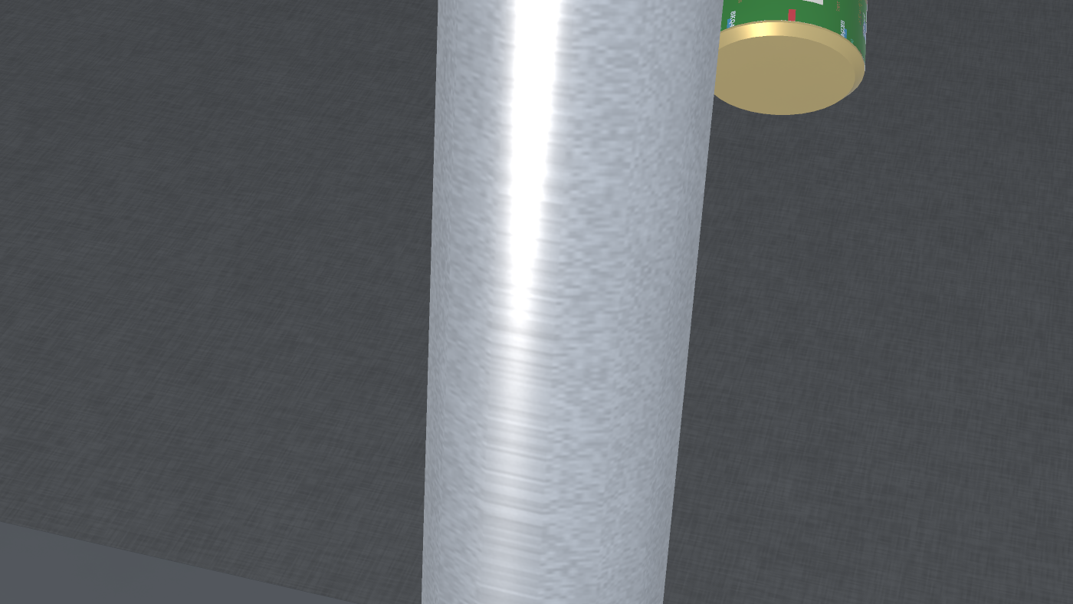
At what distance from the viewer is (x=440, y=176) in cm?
31.8

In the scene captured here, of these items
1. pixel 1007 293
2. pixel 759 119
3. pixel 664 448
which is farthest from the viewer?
pixel 759 119

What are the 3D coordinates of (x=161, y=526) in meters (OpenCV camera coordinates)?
(-0.384, 0.230, 1.865)

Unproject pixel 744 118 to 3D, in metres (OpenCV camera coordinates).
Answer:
(0.285, -0.251, 2.496)

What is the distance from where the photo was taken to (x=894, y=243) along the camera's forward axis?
2.27 m

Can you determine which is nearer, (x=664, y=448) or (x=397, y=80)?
(x=664, y=448)

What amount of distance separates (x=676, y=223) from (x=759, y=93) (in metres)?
0.51

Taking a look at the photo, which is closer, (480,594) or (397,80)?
(480,594)

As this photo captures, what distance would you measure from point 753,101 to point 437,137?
0.52m

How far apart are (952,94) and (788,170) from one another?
1.041 ft

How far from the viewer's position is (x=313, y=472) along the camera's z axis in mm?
1931

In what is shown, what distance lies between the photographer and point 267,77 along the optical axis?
257.3cm

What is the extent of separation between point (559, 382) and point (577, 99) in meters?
0.05

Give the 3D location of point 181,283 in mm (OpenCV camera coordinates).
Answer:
(-427, -23, 2191)

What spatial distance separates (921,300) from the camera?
7.140 feet

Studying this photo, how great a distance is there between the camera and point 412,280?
219.9cm

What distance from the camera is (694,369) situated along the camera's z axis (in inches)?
81.49

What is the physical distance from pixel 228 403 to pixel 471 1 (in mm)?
1761

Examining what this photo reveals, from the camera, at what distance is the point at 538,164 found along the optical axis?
300 millimetres

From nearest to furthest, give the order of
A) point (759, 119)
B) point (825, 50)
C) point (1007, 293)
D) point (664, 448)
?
point (664, 448)
point (825, 50)
point (1007, 293)
point (759, 119)

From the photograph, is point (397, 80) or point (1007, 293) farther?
point (397, 80)

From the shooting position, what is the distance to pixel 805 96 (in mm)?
808

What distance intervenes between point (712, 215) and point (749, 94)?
4.938 feet
